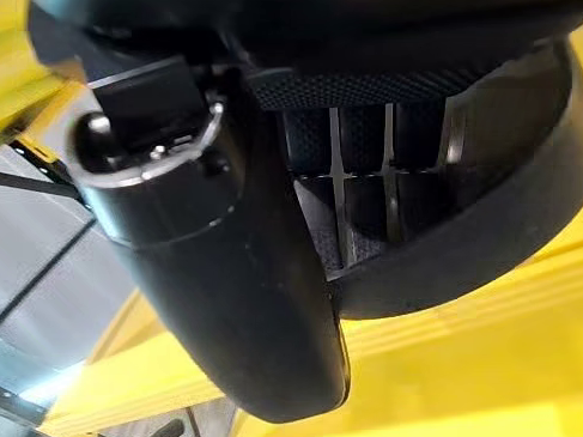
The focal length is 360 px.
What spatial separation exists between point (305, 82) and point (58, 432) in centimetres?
83.3

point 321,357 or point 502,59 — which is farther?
point 321,357

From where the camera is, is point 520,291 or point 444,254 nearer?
point 444,254

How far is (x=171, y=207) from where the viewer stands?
2.71 inches

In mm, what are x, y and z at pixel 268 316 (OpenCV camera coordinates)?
(-5, 23, 83)

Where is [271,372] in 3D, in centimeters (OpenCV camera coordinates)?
(-0.5, 3.8, 8.6)

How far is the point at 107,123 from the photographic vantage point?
67 mm

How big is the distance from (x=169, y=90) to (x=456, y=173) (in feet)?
0.30

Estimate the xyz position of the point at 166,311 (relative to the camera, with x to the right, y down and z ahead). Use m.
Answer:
(-0.028, 0.021, 0.084)

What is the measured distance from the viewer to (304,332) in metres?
0.09

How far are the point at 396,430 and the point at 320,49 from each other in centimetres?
74.1

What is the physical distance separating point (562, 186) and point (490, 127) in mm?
27

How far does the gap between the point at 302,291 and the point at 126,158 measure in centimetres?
4.6

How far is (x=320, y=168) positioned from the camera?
5.11 inches

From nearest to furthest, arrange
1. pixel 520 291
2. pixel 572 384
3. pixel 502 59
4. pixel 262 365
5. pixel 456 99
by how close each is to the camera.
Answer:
pixel 502 59 → pixel 262 365 → pixel 456 99 → pixel 520 291 → pixel 572 384

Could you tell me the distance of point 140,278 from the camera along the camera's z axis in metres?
0.08

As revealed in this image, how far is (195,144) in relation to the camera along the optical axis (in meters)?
0.07

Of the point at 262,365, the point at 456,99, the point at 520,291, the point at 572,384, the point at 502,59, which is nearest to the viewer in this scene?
the point at 502,59

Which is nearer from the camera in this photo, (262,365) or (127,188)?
(127,188)

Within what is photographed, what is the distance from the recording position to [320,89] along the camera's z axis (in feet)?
0.25

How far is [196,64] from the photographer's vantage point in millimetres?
64

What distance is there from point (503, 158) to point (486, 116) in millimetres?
18

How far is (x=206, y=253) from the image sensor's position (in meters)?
0.07
